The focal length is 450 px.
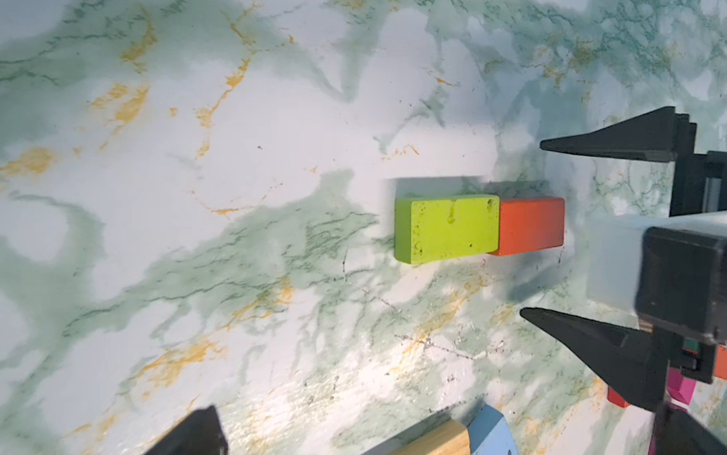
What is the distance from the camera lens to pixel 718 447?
0.075 m

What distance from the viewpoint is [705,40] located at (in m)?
0.384

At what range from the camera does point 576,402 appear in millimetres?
329

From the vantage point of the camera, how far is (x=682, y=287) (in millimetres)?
141

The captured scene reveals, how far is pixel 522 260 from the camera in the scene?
0.283 meters

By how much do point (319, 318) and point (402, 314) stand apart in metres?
0.047

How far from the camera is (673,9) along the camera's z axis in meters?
0.350

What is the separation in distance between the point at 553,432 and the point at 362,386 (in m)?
0.169

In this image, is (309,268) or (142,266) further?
(309,268)

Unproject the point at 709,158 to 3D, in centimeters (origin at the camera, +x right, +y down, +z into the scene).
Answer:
(16.8, -3.1, 19.6)

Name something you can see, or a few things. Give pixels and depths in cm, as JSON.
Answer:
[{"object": "orange block", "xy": [530, 225], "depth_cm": 26.1}]

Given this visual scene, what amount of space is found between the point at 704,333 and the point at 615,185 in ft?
0.722

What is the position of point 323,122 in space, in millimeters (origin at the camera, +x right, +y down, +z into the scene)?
(-16, -46, 206)

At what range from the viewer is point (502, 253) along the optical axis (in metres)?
0.251

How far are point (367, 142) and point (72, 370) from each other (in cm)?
13.7

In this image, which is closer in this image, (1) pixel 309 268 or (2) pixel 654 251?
(2) pixel 654 251

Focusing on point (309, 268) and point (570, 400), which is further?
point (570, 400)

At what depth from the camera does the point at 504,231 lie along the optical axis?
250 millimetres
